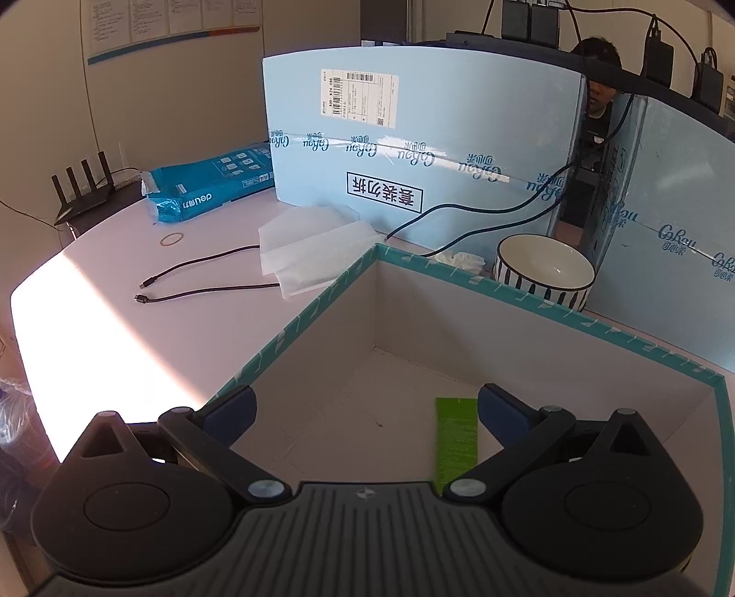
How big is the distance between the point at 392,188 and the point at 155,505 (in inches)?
18.12

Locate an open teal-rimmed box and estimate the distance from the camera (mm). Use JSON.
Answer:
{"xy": [542, 312], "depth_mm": 215}

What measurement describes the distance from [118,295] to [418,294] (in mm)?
421

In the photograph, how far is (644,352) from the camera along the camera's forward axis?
18.2 cm

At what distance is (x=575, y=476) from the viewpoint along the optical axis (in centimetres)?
5.6

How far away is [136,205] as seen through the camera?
653 millimetres

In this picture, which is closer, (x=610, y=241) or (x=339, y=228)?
(x=610, y=241)

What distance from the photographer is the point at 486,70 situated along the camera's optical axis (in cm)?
28.5

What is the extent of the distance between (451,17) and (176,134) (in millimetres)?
3311

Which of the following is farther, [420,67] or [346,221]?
[346,221]

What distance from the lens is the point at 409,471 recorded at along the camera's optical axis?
23.9cm

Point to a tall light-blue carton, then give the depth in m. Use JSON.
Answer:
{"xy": [413, 152], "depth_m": 0.403}

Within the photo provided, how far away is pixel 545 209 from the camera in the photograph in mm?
337

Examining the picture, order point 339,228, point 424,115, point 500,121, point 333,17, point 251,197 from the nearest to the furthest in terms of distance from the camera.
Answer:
point 500,121
point 424,115
point 339,228
point 251,197
point 333,17

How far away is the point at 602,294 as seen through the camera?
0.350 m

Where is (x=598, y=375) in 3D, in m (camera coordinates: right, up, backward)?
(0.176, -0.051, -0.215)

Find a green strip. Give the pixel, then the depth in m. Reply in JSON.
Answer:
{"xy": [455, 438], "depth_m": 0.250}

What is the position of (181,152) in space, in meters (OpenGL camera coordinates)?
(-1.034, 0.867, -1.577)

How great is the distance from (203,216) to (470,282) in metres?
0.532

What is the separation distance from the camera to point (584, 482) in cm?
5.4

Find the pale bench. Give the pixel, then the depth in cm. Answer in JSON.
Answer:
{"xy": [106, 321], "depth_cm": 36.3}
